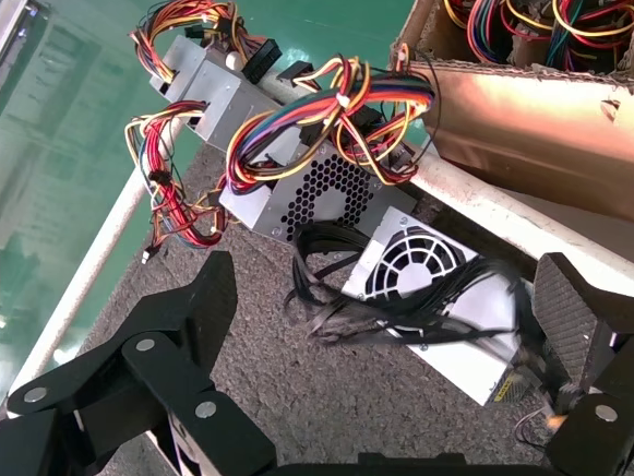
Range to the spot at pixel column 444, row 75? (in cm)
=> 33.2 centimetres from the camera.
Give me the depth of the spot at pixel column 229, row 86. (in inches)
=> The camera is 16.9 inches from the spot at pixel column 229, row 86.
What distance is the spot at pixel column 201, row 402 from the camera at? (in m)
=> It's 0.089 metres away.
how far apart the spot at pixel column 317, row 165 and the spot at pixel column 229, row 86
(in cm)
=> It's about 14.0 centimetres.
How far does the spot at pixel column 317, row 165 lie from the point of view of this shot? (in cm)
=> About 34.3 centimetres from the camera.
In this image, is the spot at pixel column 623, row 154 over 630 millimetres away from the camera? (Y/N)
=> N
